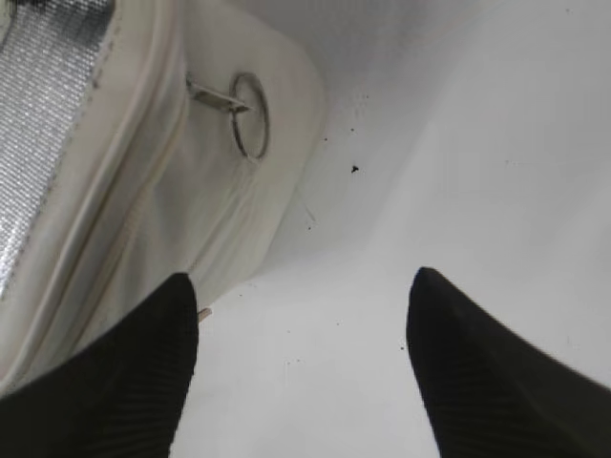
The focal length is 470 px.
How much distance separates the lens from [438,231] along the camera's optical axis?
22.1cm

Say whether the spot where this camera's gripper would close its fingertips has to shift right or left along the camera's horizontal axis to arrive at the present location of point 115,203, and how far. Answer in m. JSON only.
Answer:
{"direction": "left", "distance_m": 0.049}

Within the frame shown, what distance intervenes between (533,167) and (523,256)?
40mm

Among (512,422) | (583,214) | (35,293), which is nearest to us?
(512,422)

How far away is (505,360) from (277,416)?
0.197 metres

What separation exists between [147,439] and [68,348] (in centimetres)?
6.0

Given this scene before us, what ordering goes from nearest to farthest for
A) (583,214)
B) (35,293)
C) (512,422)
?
1. (512,422)
2. (35,293)
3. (583,214)

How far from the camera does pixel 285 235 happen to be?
243 mm

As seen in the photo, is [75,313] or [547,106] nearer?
[75,313]

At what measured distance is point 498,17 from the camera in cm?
20.8

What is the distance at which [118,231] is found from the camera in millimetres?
127

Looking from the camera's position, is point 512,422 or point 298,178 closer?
point 512,422

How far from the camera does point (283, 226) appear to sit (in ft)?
0.799

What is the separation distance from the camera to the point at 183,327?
4.26 inches

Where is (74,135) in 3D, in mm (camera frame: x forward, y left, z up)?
(118, 58, 19)

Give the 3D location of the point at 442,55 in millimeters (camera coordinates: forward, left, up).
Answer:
(216, -62, 72)

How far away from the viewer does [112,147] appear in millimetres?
116

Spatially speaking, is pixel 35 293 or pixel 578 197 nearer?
pixel 35 293

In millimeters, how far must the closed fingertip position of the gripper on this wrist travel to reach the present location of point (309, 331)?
126

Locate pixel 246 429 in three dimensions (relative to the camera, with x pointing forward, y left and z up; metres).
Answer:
(0.255, 0.033, -0.118)

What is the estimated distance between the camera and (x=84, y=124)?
117 mm

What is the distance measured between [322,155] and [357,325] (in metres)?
0.088

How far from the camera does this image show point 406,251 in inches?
8.88

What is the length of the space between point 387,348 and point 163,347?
0.156m

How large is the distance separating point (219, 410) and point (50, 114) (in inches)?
7.58

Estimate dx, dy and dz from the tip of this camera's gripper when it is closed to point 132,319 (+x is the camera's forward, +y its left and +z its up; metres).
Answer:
(-0.027, 0.034, 0.004)

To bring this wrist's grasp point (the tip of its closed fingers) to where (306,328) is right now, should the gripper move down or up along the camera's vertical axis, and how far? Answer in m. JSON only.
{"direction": "down", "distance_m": 0.035}
